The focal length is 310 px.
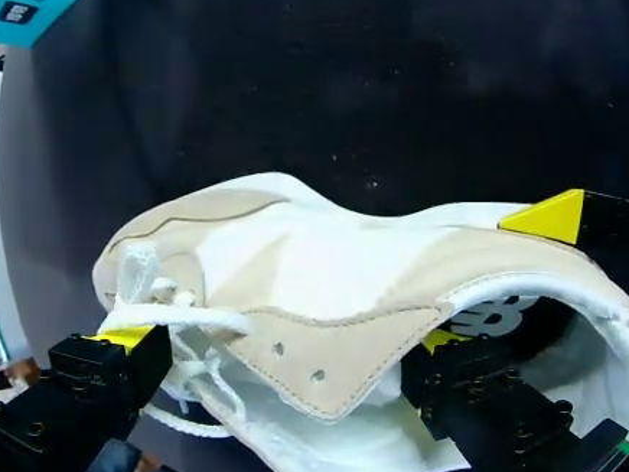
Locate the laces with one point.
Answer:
(181, 339)

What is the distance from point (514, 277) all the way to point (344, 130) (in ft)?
0.380

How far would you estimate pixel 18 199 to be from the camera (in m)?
0.321

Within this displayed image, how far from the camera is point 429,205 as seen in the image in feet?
0.500

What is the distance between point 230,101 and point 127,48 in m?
0.134

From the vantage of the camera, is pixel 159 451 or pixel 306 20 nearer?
pixel 306 20

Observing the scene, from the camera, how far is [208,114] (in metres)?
0.180

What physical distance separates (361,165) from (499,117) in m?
0.082

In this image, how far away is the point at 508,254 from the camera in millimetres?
83

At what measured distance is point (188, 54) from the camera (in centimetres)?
17.5

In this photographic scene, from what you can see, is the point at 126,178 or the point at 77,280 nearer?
the point at 126,178

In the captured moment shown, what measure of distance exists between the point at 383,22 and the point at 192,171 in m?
0.154

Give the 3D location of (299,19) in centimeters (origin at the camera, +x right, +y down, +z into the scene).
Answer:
(-0.6, -12.8, 14.9)

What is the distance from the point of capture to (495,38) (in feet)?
0.392

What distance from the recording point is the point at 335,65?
0.151 meters

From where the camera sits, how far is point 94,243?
247 mm

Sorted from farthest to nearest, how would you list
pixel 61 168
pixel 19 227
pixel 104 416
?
pixel 19 227, pixel 61 168, pixel 104 416

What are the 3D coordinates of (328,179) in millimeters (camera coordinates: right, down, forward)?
(8, -31, 166)
